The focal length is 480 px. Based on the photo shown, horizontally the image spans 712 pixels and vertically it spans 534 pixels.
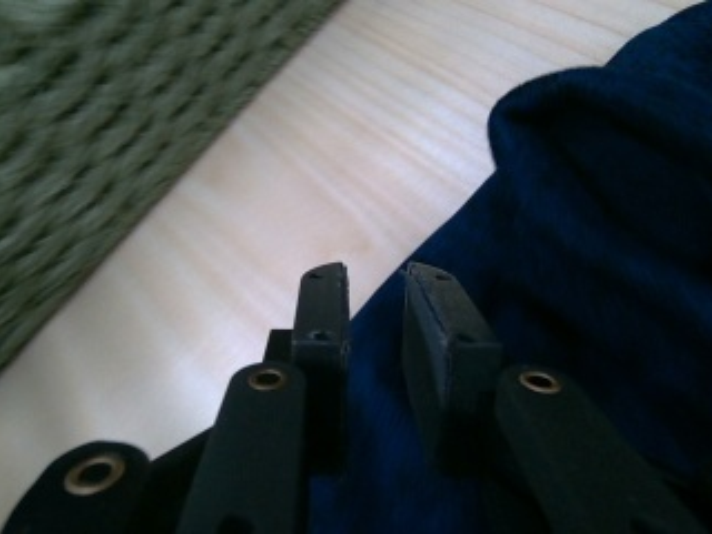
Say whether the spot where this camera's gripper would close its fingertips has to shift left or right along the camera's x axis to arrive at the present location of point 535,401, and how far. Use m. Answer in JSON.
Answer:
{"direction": "right", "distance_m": 0.022}

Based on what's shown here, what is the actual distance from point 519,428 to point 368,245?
0.098m

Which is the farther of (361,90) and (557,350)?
(361,90)

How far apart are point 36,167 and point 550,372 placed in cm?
16.5

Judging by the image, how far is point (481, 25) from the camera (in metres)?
0.169

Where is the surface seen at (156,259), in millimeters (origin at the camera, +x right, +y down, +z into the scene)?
(-79, -3, 185)

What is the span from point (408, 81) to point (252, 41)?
60 millimetres

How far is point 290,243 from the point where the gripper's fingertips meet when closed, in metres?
0.061

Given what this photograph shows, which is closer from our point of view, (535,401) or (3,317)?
(535,401)

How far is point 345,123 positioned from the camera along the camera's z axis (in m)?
0.174

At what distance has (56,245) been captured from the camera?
0.575 feet

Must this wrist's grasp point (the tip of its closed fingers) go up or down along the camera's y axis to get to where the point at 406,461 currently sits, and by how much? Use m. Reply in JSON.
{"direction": "down", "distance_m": 0.035}

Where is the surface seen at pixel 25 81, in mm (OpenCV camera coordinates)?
(-99, -55, 137)

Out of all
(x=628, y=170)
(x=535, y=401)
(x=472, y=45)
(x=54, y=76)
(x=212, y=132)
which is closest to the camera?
(x=535, y=401)

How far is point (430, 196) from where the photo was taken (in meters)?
0.154

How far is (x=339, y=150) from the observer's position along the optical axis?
0.172 metres

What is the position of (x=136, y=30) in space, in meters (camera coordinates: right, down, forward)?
(-0.070, -0.076, 0.149)

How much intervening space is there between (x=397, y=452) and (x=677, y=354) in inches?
2.38

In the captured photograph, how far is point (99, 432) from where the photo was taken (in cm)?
16.8

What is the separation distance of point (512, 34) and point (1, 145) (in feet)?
0.552

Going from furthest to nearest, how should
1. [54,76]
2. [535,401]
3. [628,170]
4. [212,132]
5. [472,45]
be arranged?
1. [212,132]
2. [472,45]
3. [54,76]
4. [628,170]
5. [535,401]

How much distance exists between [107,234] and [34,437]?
0.273 feet

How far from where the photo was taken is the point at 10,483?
0.174 meters

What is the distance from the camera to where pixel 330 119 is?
17.8cm

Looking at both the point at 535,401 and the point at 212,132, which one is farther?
the point at 212,132

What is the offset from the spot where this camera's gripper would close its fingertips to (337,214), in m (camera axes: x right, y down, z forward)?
(-0.008, -0.026, 0.051)

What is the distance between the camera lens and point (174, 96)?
171 millimetres
